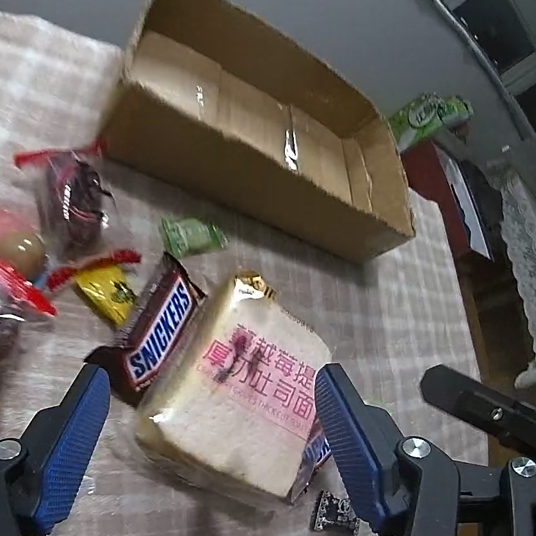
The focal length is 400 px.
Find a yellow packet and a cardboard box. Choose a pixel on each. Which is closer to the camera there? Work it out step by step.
Yellow packet: at (105, 285), depth ≈ 20.0 cm
Cardboard box: at (219, 107), depth ≈ 31.2 cm
Comparison: 20.0 < 31.2
Closer: yellow packet
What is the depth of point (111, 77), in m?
0.27
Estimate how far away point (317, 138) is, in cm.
37.5
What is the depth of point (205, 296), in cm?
22.6
